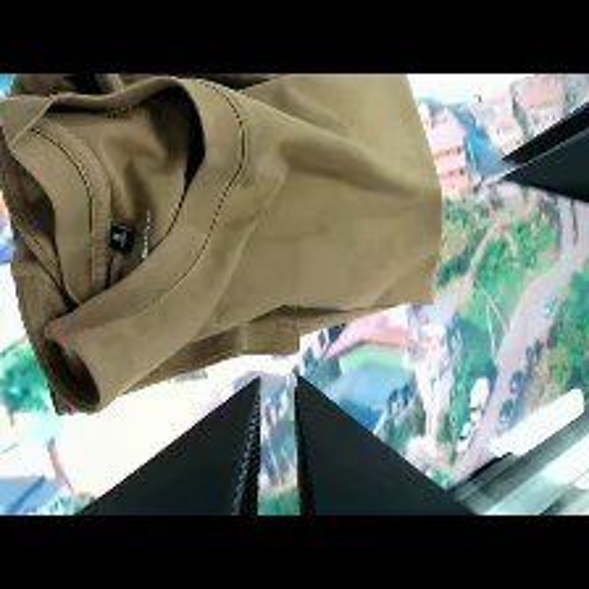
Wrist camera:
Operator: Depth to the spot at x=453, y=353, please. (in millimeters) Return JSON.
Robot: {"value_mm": 570}
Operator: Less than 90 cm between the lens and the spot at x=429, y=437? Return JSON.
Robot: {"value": true}
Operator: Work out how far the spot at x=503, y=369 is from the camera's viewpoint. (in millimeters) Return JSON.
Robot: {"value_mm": 617}
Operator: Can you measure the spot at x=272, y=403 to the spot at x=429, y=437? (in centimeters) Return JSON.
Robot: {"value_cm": 18.1}
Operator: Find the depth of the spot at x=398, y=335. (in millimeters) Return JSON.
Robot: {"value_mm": 529}
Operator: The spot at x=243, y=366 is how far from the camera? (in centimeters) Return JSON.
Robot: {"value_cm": 44.5}
